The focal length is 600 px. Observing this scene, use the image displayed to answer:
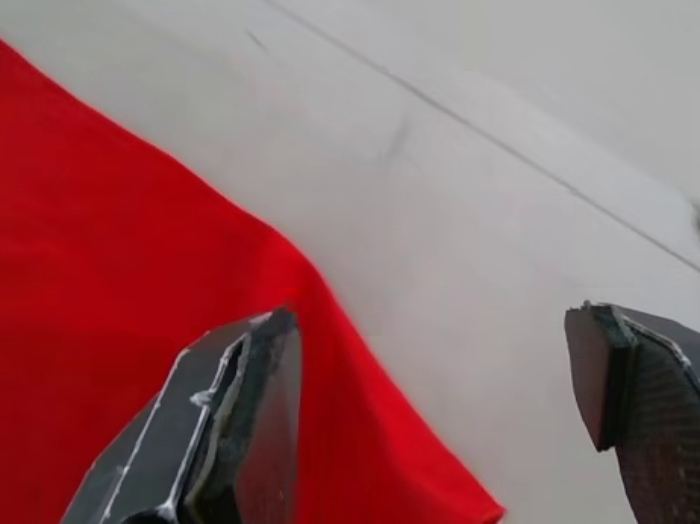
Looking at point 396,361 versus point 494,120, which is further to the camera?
point 494,120

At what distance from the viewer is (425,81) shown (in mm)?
205

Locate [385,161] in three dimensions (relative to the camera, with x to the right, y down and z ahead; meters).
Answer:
(0.011, -0.032, 0.186)

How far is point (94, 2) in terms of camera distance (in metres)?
0.190

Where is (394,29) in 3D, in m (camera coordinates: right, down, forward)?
(0.016, -0.084, 0.213)

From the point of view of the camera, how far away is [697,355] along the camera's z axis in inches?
2.82

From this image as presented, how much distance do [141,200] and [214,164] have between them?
24 mm

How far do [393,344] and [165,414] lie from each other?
95 millimetres

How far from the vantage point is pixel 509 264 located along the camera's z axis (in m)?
0.179

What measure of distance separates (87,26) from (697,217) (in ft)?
0.701

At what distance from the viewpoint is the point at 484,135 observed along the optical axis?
0.657ft

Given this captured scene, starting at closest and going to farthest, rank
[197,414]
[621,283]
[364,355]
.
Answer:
1. [197,414]
2. [364,355]
3. [621,283]

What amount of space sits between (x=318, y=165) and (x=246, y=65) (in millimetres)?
43

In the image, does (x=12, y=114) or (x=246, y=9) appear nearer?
(x=12, y=114)

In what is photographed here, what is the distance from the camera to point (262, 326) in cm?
8.5

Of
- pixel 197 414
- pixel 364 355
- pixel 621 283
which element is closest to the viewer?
pixel 197 414

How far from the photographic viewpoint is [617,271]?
0.186 metres

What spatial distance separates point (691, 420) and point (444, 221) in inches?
4.69

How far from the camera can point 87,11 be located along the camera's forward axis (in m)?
0.188

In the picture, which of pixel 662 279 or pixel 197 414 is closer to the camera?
pixel 197 414

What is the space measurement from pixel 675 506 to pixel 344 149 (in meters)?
0.138

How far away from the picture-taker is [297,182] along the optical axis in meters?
0.175

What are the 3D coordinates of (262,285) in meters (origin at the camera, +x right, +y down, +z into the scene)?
(-0.022, 0.006, 0.152)
